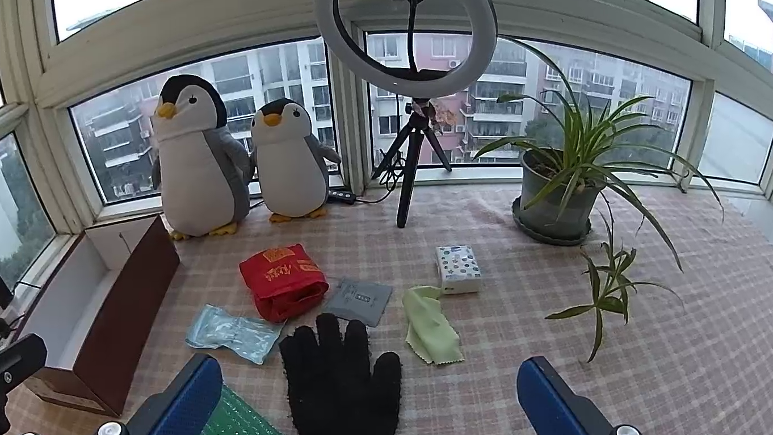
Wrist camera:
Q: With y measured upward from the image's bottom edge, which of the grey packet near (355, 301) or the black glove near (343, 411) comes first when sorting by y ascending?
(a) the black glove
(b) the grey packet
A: (a)
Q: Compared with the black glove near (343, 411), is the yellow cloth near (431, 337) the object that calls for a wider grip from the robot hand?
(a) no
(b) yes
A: (a)
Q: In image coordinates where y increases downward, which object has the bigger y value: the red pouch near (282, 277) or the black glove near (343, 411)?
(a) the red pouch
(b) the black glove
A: (b)
